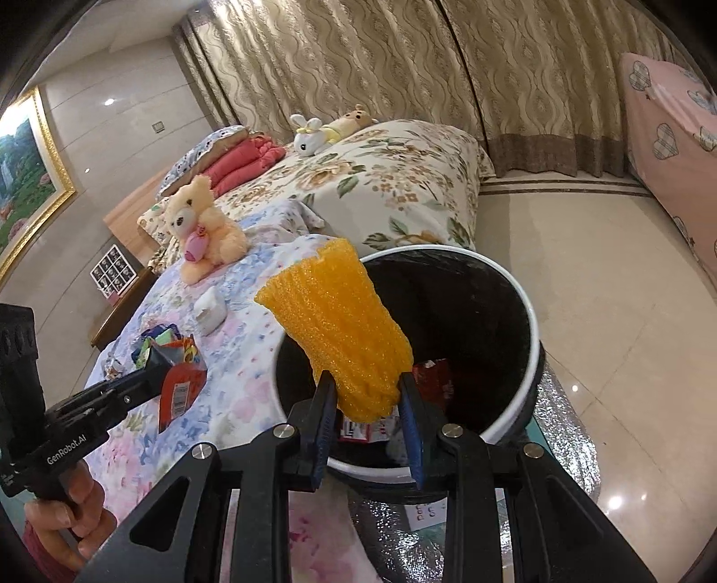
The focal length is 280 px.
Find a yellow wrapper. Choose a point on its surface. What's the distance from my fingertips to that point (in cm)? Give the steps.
Where the fingertips would meet: at (366, 384), depth ≈ 12.9 cm
Yellow wrapper: at (325, 300), depth ≈ 10.8 cm
Ahead = object depth - fingertip depth = 10.8 - 12.9 = -2.1 cm
Right of the fingertips ≈ -1.7 cm
Down from the fingertips ≈ -3.9 cm
Total distance = √(ahead² + right² + down²) = √((-2.1)² + (-1.7)² + (-3.9)²) = 4.7 cm
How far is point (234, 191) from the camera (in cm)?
101.4
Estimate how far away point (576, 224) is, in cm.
89.4
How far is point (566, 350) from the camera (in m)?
0.594
